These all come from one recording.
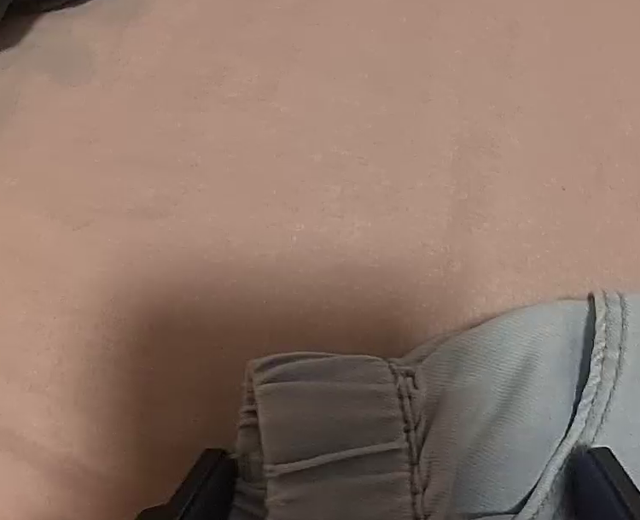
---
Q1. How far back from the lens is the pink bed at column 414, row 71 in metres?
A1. approximately 0.157 m

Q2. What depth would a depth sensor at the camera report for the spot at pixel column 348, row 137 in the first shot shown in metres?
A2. approximately 0.145 m

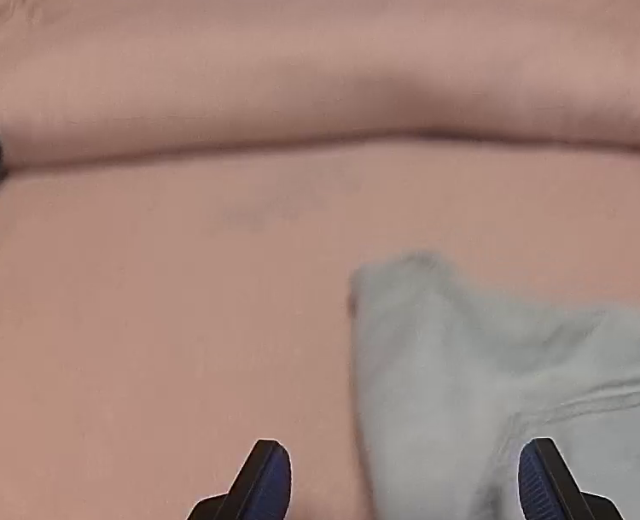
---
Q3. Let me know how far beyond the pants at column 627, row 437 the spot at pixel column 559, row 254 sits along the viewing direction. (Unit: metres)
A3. approximately 0.097 m

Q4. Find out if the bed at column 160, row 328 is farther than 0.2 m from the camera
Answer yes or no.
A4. yes

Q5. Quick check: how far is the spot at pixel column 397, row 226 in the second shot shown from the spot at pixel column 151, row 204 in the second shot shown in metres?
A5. approximately 0.157 m

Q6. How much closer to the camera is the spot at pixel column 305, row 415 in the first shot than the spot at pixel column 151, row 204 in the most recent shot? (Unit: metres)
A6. 0.229 m

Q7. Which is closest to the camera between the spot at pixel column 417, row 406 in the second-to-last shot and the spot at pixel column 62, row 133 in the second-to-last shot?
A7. the spot at pixel column 417, row 406 in the second-to-last shot

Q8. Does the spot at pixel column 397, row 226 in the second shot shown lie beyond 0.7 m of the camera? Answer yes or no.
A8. no

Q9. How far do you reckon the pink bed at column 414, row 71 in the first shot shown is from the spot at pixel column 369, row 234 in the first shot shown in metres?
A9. approximately 0.061 m

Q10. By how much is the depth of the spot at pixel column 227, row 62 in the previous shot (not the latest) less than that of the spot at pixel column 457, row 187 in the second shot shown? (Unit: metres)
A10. 0.162 m

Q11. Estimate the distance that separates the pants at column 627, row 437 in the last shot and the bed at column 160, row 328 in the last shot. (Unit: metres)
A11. approximately 0.210 m

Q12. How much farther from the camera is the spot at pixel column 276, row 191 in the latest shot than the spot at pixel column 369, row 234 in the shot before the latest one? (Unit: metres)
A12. 0.195 m

